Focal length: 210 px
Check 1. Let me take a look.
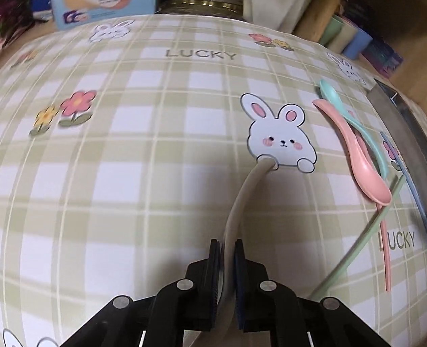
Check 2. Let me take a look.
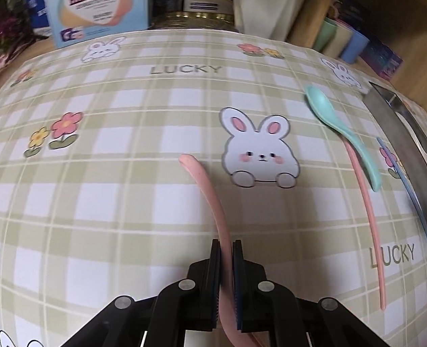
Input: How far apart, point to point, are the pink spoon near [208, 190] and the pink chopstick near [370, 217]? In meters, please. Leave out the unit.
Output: 0.161
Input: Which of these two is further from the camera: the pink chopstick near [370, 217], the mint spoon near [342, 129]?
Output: mint spoon
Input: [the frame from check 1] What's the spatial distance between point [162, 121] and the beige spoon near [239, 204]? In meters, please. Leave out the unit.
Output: 0.097
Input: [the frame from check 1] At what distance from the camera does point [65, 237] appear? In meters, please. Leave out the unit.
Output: 0.114
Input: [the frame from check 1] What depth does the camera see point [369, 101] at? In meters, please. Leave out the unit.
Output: 0.279
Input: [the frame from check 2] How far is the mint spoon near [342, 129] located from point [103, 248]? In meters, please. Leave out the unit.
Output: 0.257
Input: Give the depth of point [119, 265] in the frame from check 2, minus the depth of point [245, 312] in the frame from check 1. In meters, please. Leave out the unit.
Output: 0.062
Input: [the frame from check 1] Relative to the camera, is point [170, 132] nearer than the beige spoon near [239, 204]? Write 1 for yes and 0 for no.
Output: 0
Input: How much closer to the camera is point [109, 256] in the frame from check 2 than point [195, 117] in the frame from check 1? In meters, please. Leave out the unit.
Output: 0.057
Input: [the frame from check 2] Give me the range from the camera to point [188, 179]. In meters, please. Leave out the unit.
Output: 0.161
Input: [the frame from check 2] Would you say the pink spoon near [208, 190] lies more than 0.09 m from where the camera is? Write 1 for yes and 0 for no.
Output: 1
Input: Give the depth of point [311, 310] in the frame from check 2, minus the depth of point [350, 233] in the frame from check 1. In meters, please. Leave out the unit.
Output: -0.087
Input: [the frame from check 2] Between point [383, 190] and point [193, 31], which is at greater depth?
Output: point [193, 31]
